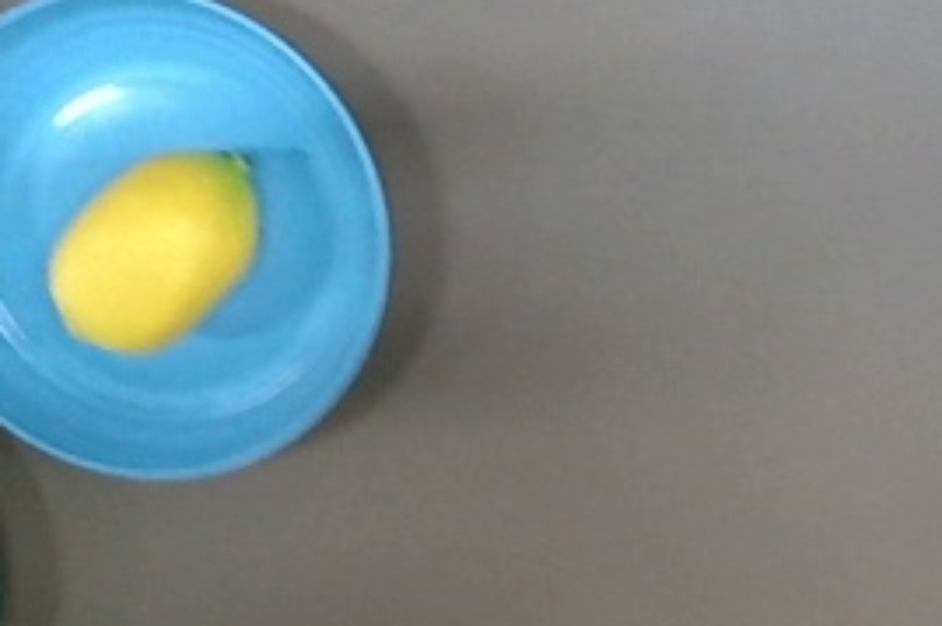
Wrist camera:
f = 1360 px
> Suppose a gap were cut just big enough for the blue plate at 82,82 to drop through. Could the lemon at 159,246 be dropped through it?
Yes
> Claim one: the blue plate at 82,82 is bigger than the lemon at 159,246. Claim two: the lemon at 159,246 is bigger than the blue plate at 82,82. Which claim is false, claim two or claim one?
Claim two
